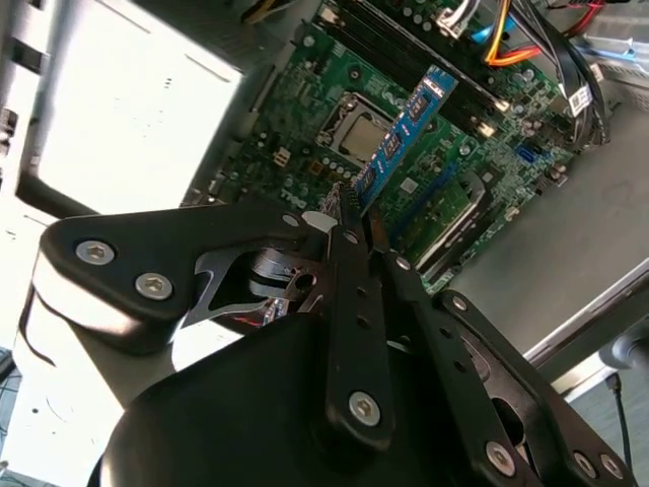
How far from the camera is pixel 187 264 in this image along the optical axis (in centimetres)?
8.4

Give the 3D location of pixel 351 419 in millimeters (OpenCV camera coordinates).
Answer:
(4, 28, 63)

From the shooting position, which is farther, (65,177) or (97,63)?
(65,177)

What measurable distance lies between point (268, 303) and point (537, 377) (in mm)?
75

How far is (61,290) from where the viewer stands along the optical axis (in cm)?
7.1

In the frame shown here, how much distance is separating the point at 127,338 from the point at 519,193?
36.5 cm

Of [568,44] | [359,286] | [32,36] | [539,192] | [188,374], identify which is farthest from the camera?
[539,192]

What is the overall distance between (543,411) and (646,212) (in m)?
0.24

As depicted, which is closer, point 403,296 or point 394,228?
point 403,296

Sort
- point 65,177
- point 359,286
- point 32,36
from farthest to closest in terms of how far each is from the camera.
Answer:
point 65,177
point 32,36
point 359,286

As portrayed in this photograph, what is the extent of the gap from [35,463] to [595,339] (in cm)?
250.2

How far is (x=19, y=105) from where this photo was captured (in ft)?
0.63

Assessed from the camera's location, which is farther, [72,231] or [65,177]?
[65,177]

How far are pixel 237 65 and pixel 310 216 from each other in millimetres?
102

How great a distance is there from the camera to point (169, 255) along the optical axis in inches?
3.32

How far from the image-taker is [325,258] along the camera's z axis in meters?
0.12

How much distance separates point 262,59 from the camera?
0.764 feet

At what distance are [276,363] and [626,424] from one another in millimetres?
571

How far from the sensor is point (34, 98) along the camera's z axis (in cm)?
19.1

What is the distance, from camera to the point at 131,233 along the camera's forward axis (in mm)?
84

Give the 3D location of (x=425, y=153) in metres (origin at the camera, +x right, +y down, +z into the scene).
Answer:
(0.089, -0.075, 0.349)

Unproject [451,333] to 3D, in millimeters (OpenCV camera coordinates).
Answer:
(31, 23, 98)

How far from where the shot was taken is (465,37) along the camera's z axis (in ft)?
0.93
